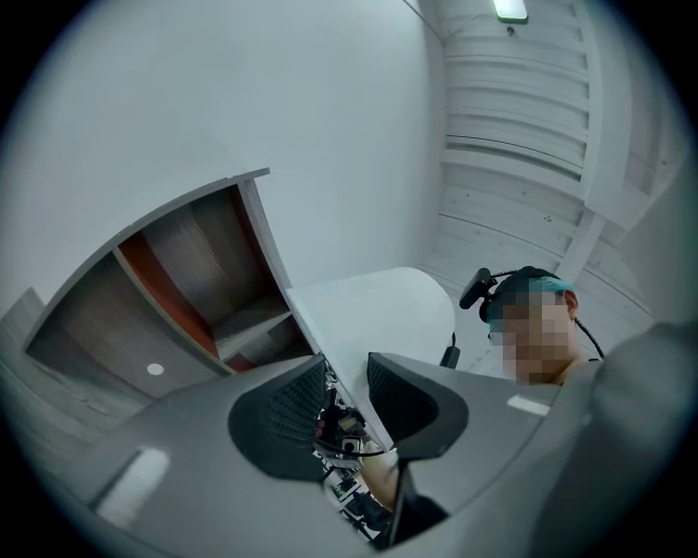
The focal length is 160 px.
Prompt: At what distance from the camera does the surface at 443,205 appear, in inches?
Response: Close to 53.6 in.

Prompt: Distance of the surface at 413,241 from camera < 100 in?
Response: yes

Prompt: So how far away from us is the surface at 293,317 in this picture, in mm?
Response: 442 mm from the camera.

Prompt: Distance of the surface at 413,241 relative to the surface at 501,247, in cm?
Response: That's roughly 88.6 cm.

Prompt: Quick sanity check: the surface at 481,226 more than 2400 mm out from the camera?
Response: no

